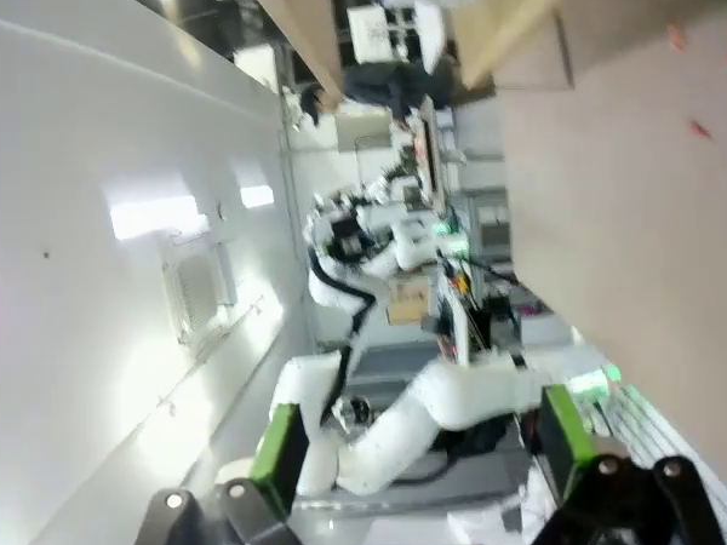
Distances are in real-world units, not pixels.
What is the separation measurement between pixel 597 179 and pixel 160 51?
2977mm

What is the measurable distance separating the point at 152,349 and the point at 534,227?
2.199 metres

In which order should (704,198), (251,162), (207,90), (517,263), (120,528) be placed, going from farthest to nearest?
(251,162) > (207,90) > (120,528) > (517,263) > (704,198)

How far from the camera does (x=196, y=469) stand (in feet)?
8.008

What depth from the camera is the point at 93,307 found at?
6.082 ft

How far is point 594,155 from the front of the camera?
0.486m

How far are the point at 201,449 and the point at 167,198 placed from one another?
1.647m

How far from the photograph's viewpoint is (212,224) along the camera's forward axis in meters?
3.301

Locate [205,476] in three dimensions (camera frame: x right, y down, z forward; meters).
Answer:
(-1.018, 1.311, 2.515)

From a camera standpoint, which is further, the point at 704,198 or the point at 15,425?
the point at 15,425

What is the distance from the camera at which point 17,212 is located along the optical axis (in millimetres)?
1408

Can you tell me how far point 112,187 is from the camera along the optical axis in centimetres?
210.1

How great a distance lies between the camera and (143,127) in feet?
7.922

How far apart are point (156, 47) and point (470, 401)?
290.5 centimetres

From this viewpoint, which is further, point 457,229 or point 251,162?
point 251,162

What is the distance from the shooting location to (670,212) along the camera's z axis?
13.43 inches

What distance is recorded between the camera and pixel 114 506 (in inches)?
64.00

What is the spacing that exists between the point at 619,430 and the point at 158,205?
8.727 ft

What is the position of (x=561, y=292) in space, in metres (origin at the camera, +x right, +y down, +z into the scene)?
(0.326, 0.032, 0.678)

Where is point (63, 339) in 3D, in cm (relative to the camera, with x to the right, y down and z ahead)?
(-130.9, 28.8, 160.7)

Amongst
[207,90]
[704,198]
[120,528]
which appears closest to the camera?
[704,198]

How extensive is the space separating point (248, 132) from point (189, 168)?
139.8 centimetres

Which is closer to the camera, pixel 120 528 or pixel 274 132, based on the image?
pixel 120 528
